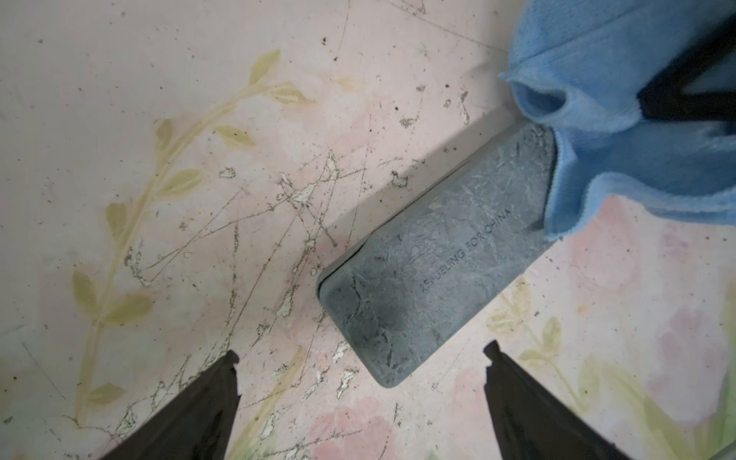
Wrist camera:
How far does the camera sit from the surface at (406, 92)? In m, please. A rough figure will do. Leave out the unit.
0.18

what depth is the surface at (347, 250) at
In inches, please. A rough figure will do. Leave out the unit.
7

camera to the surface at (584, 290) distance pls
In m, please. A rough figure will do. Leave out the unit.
0.18

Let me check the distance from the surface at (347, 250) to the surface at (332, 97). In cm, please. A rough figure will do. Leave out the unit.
10

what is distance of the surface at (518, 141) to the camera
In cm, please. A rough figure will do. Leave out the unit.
15

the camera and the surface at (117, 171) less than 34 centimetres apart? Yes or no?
yes

